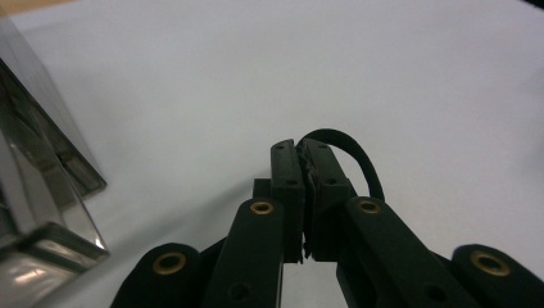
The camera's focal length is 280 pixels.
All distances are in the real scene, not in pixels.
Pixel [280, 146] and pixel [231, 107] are 4.4 inches apart.
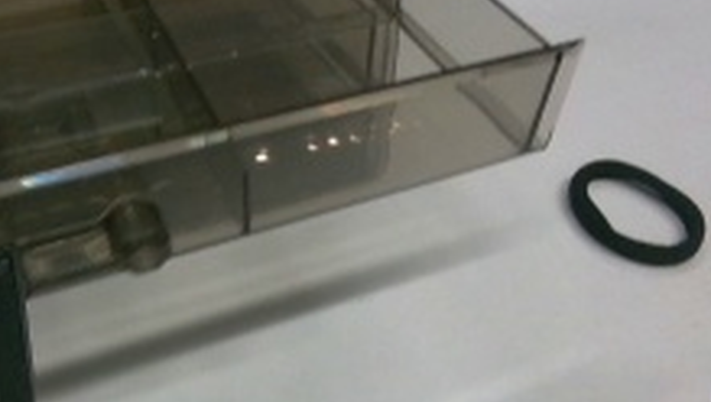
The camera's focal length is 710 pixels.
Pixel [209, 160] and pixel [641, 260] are 6.9 inches apart.
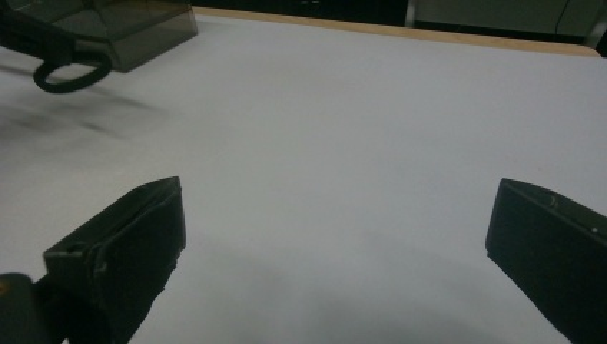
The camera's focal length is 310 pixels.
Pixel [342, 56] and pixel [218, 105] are 6.3 inches apart.
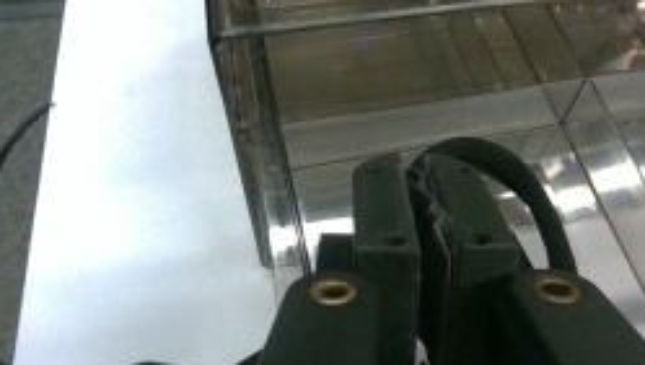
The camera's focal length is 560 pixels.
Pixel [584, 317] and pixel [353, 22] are 2.9 inches apart.
